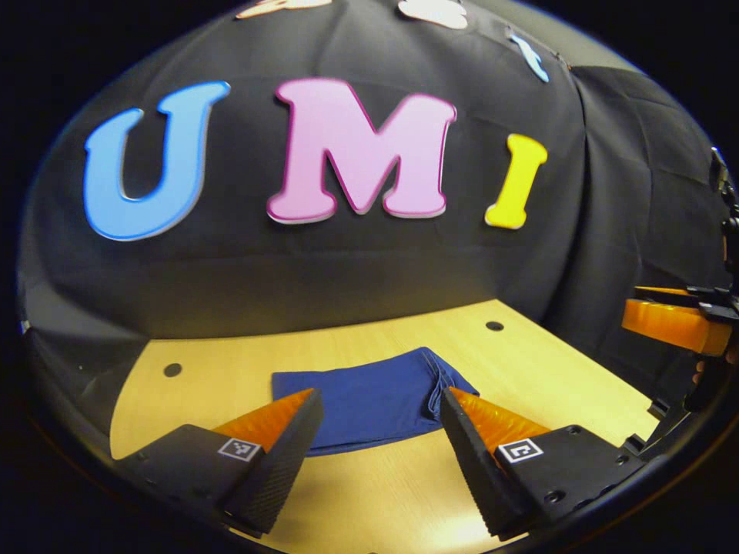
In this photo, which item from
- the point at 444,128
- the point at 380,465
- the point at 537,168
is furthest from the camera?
the point at 537,168

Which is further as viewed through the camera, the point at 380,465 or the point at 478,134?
the point at 478,134

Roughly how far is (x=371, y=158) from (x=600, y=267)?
85.2 cm

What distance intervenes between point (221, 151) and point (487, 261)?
0.675m

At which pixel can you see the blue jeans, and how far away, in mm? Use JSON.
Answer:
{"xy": [369, 400], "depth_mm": 395}

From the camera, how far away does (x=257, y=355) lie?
516 millimetres

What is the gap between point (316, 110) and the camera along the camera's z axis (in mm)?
325

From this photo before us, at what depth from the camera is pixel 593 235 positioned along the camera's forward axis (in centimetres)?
60.1

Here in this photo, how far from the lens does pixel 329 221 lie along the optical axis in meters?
0.442

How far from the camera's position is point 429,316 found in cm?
66.3

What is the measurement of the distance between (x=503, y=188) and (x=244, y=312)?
2.283 ft

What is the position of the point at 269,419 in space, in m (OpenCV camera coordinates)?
(-0.049, 0.076, 0.093)

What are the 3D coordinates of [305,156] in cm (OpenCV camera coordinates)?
(-11.2, -22.9, 36.4)

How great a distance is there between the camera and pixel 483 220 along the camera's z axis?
545 mm

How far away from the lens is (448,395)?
12.3 cm

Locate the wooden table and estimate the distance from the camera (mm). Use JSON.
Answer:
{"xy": [570, 392], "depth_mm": 329}

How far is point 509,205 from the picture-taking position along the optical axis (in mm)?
540

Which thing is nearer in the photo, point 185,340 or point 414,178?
point 414,178

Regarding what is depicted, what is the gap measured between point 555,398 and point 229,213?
0.723 metres
